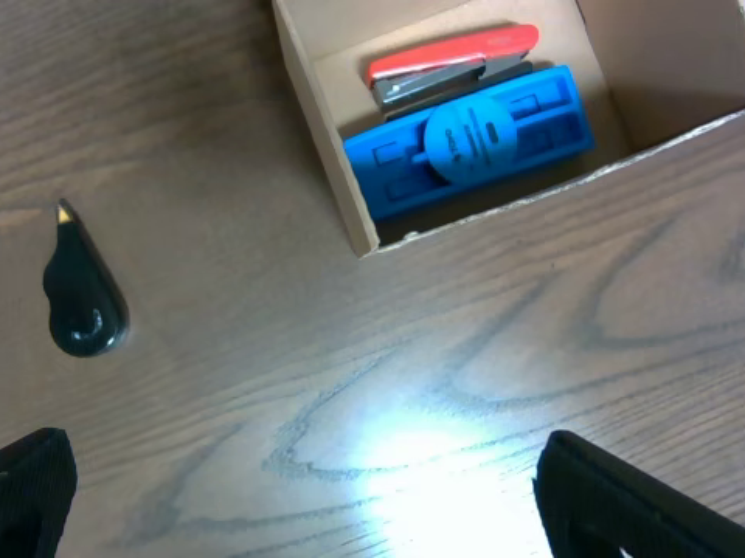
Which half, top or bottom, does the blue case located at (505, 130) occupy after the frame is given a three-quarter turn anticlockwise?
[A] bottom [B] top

A

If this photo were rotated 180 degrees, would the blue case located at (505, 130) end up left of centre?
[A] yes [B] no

A

